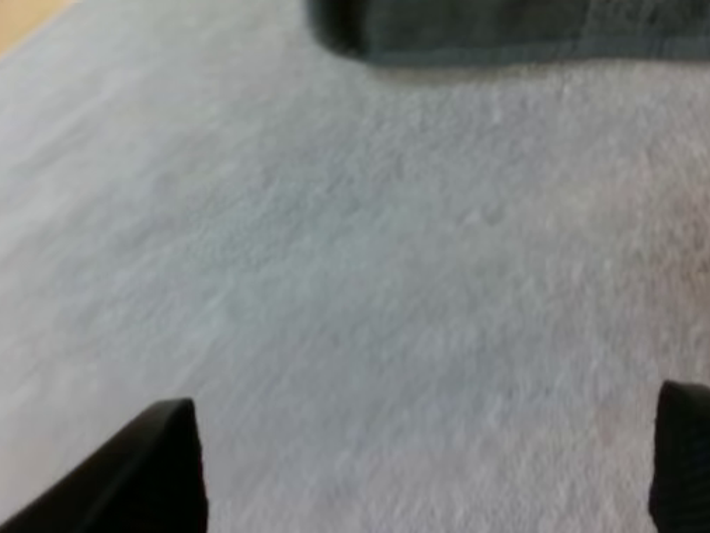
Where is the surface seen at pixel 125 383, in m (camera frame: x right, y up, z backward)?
(-0.106, -0.054, -0.402)

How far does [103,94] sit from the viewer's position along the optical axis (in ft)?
1.530

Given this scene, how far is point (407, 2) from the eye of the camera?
1.125 ft

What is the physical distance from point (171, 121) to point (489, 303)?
207 millimetres

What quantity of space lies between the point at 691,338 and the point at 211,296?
0.682 feet

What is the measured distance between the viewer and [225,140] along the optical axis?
40.2cm

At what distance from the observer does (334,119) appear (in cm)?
36.4

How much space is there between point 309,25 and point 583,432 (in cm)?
20.2

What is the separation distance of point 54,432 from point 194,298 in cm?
10.7

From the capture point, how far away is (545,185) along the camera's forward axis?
0.298m

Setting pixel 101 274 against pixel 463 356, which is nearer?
pixel 463 356

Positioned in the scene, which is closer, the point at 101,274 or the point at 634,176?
the point at 634,176

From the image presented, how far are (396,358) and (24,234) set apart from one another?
263mm

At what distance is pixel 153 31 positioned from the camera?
0.452 m

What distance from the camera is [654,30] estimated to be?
286 mm

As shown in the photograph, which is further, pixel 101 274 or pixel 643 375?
pixel 101 274

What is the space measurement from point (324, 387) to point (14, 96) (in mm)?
305

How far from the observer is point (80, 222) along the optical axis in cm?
45.4

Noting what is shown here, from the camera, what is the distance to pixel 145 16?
459 mm

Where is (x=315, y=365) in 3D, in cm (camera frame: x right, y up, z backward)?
(-1.6, -3.9, -33.8)

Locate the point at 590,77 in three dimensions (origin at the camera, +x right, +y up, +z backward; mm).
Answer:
(82, 66, -299)
